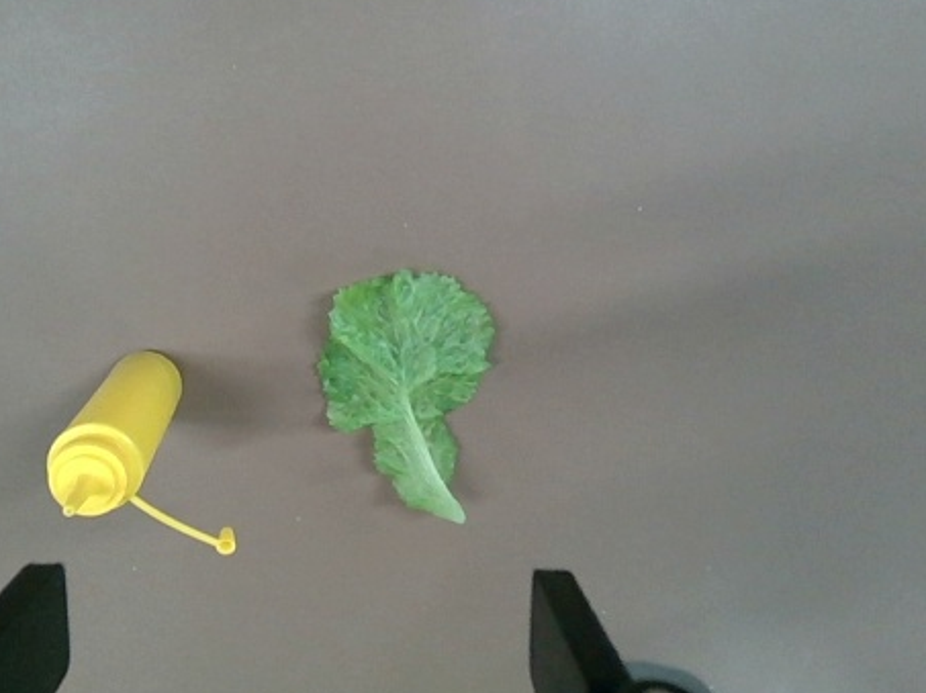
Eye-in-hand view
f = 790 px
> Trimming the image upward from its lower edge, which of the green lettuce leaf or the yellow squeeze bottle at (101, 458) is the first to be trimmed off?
the yellow squeeze bottle
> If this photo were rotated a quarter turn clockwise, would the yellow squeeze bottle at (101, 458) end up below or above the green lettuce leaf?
above
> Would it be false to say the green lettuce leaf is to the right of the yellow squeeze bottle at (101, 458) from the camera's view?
no
